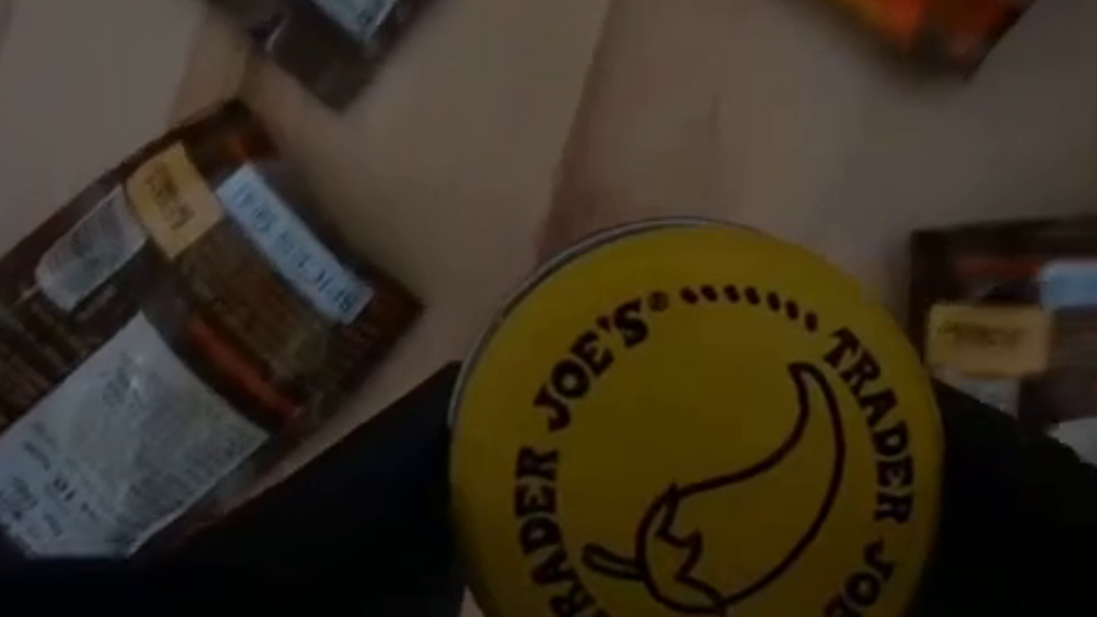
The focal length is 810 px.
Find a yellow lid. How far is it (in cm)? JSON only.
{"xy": [695, 461], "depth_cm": 7.8}
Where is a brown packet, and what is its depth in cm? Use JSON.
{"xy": [60, 429], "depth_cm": 17.5}
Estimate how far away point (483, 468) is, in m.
0.08
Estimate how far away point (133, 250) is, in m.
0.17
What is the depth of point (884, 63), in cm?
19.8
